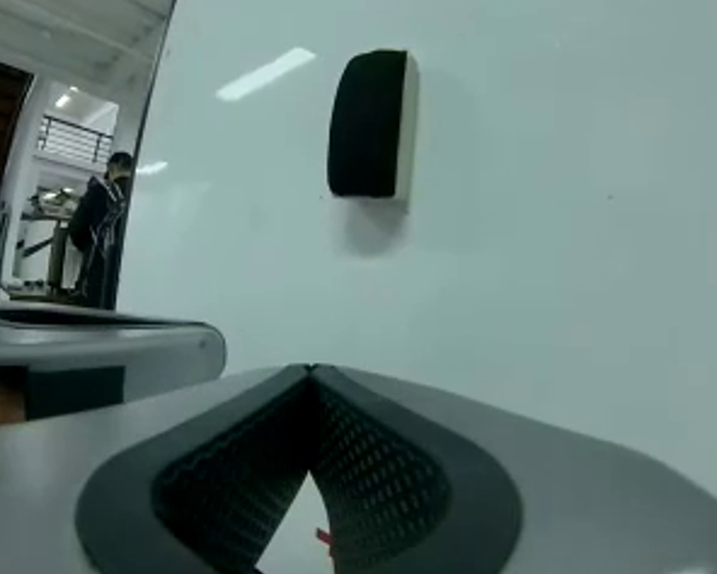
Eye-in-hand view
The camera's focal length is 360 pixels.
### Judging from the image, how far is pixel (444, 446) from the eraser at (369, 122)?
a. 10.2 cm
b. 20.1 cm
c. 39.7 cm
b. 20.1 cm

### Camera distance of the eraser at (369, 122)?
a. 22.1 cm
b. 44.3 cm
a. 22.1 cm

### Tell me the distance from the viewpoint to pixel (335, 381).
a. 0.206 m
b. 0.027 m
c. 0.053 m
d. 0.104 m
d. 0.104 m

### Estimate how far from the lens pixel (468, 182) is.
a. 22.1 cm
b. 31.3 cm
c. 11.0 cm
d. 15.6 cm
a. 22.1 cm

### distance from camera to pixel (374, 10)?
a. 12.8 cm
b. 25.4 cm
b. 25.4 cm

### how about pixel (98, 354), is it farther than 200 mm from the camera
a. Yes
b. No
b. No

